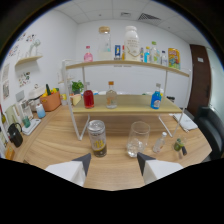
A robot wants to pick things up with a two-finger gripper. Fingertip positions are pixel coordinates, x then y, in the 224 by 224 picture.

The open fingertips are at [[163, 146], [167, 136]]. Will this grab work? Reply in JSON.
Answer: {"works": true}

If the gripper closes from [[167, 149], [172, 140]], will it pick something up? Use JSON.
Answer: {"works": false, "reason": "misses"}

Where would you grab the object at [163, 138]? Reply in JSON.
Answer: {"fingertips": [[157, 136], [165, 143]]}

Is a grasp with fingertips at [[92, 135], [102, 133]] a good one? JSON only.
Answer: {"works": false, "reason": "too_narrow"}

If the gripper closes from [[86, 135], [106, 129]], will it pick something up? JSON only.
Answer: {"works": true}

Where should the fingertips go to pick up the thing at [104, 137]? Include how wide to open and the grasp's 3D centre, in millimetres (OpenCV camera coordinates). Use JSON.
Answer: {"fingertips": [[85, 133], [108, 130]], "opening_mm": 74, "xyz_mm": [-48, 62, 268]}

